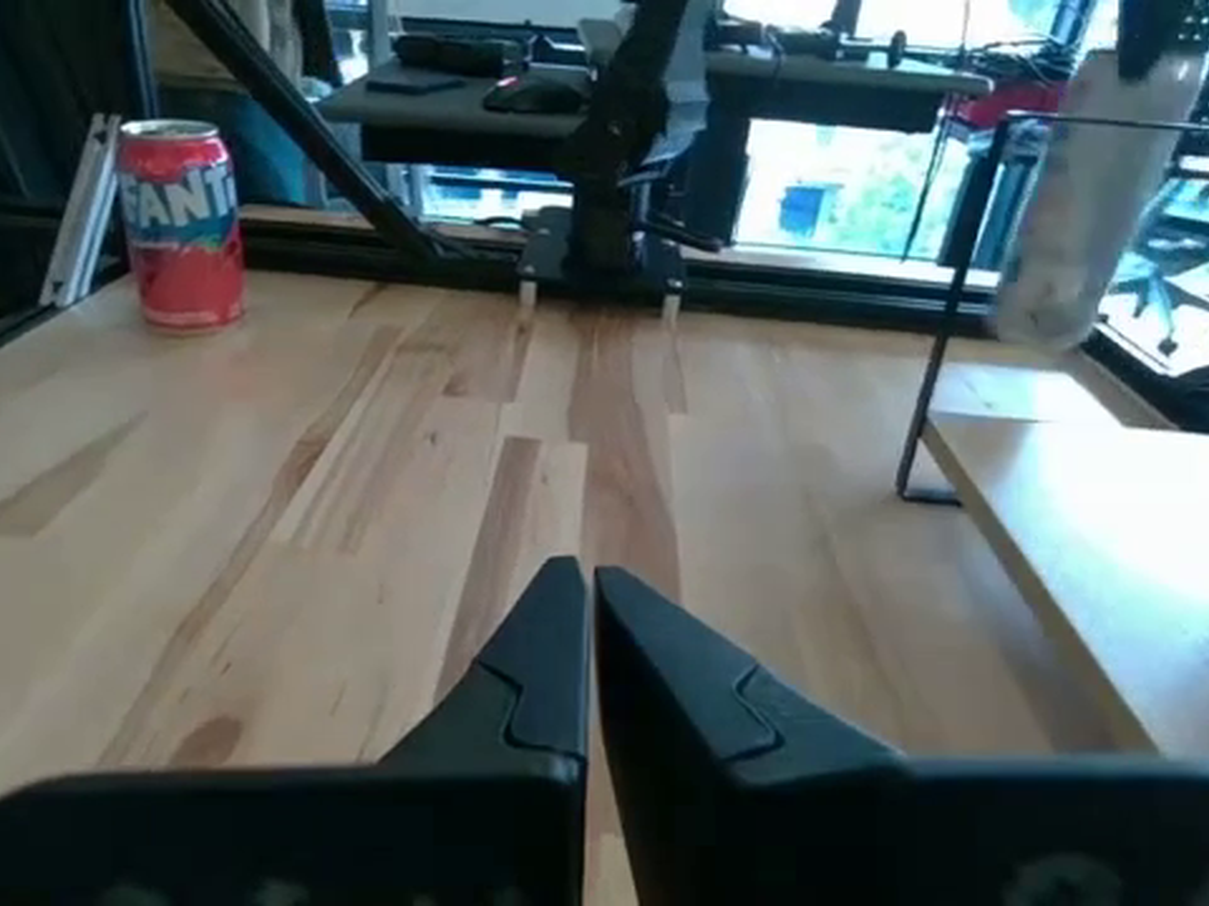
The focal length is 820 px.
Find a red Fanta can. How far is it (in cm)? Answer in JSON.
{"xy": [175, 167], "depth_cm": 46.9}
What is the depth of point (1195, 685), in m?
0.244
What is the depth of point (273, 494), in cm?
37.8
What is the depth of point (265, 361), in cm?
50.0
